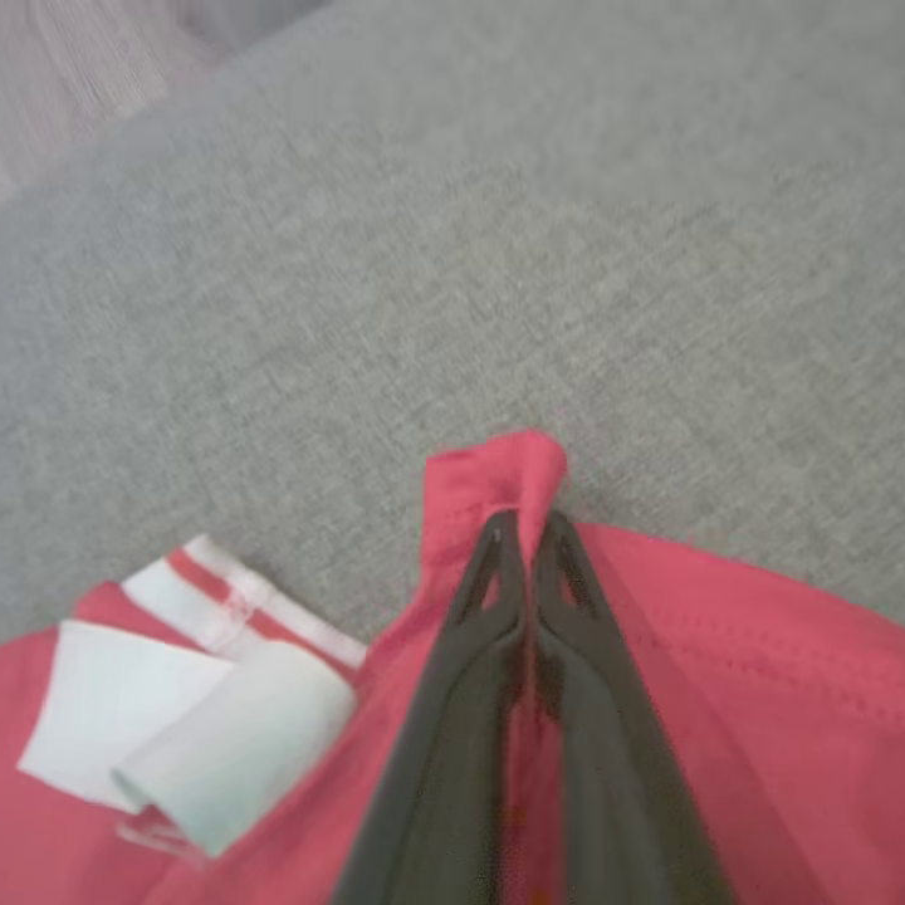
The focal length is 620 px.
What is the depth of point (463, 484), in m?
0.111
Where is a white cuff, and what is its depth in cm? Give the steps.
Location: (189, 723)
Edge pixels: (201, 700), (285, 792)
Size in pixels = √((285 − 201)² + (792 − 700)²) = 125 px
True size ≈ 2.1 cm
Depth = focal length × true size / size in pixels = 620 × 2.1 / 125 = 10.4 cm
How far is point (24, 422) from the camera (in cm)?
13.7
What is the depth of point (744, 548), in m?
0.108
